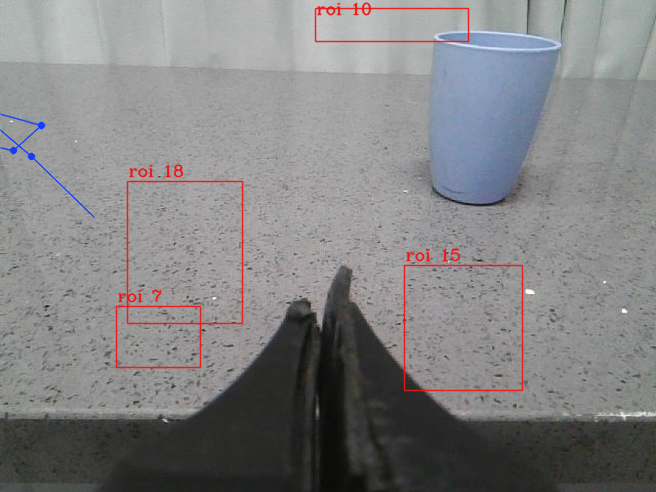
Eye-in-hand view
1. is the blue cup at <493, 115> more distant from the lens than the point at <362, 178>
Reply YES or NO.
NO
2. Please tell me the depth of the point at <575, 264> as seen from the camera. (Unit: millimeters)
287
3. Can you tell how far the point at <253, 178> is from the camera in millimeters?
388
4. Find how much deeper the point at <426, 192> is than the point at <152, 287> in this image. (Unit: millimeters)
116
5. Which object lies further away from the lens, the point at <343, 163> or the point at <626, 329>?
point at <343, 163>
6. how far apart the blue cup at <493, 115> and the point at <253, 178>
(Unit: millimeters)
180
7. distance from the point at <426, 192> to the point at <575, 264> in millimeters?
118
